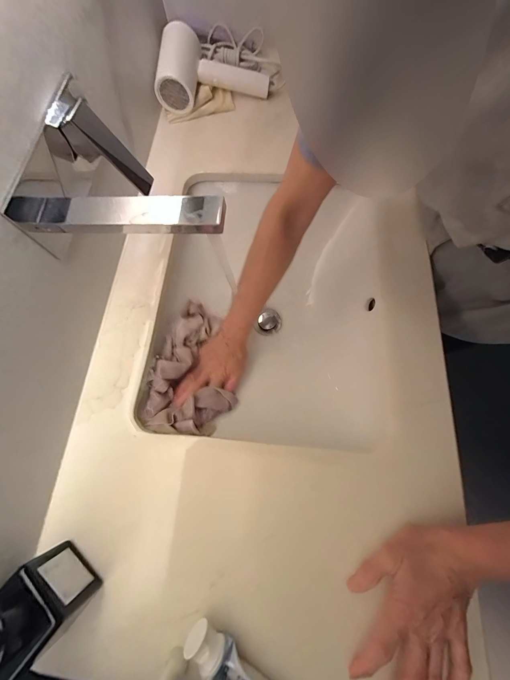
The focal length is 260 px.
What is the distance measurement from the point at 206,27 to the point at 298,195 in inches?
21.78

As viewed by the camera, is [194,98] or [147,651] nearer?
[147,651]

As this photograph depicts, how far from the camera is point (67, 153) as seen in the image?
325 millimetres

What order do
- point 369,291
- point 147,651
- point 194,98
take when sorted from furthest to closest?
1. point 194,98
2. point 369,291
3. point 147,651

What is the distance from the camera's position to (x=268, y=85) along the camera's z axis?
53.3 cm

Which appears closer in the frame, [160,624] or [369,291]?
[160,624]

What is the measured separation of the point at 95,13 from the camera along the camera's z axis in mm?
344

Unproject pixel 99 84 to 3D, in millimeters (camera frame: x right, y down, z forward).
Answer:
(-209, -345, 352)

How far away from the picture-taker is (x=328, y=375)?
435 millimetres

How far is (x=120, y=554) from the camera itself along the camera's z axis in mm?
310

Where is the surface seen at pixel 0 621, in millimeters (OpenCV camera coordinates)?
(-220, 243, 225)

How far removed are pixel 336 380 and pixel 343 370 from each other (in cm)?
2.3

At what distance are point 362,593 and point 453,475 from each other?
0.162 m

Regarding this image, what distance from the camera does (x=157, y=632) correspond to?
0.276m

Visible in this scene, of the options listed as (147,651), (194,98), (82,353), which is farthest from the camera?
(194,98)

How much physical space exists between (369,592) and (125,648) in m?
0.262

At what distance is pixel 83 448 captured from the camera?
1.118 feet

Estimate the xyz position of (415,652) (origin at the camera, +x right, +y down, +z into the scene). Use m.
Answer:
(0.153, 0.297, 0.248)

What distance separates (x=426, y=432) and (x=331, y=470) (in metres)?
0.128

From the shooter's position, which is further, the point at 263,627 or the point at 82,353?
the point at 82,353

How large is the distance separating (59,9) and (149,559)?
0.633m

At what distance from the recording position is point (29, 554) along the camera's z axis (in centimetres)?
29.3

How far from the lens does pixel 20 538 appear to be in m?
0.288
